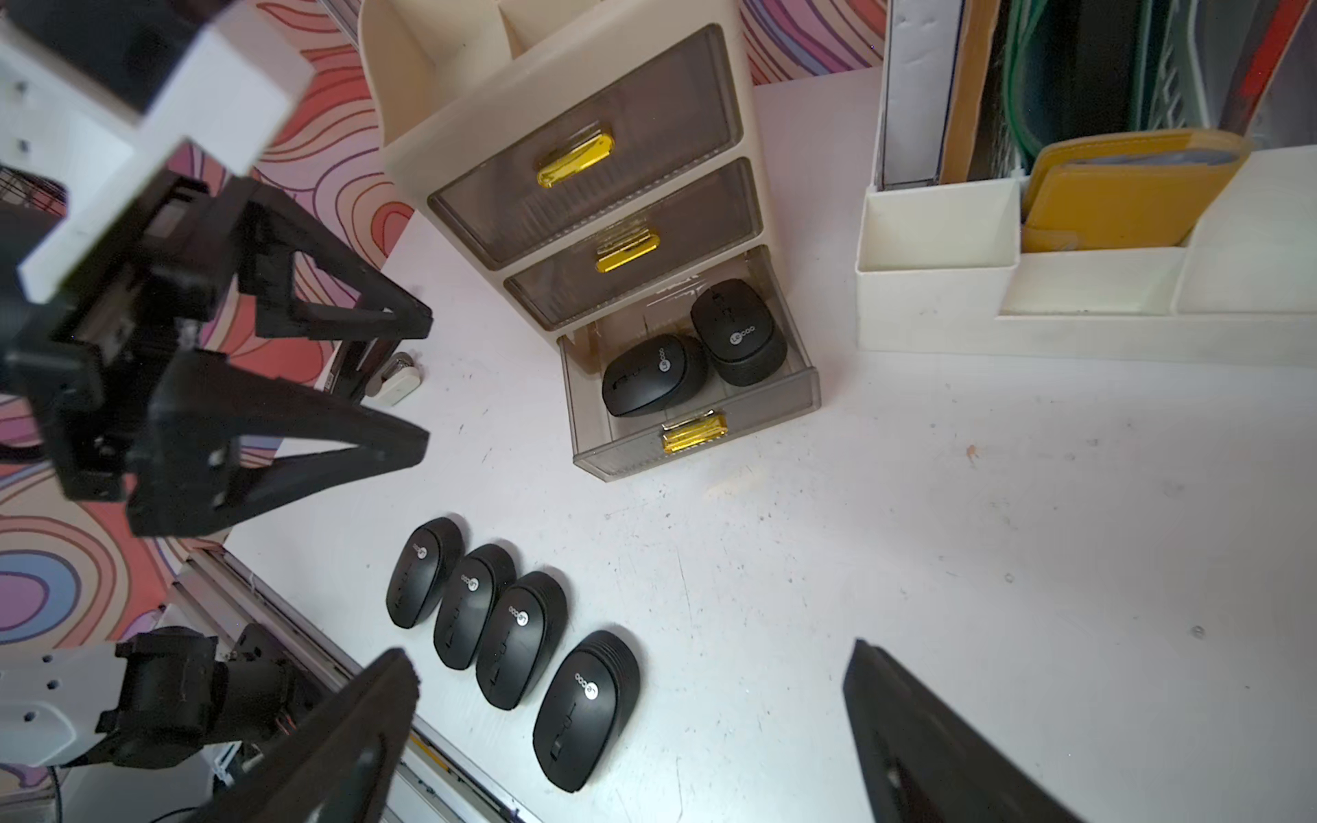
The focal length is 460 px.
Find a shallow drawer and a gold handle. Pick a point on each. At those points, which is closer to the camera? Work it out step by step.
Shallow drawer: pixel (619, 447), depth ≈ 35.8 cm
Gold handle: pixel (592, 149), depth ≈ 28.7 cm
Depths: 28.7 < 35.8
Closer: gold handle
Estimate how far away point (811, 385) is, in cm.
33.6
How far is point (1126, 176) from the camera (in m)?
0.242
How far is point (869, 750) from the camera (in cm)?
8.9
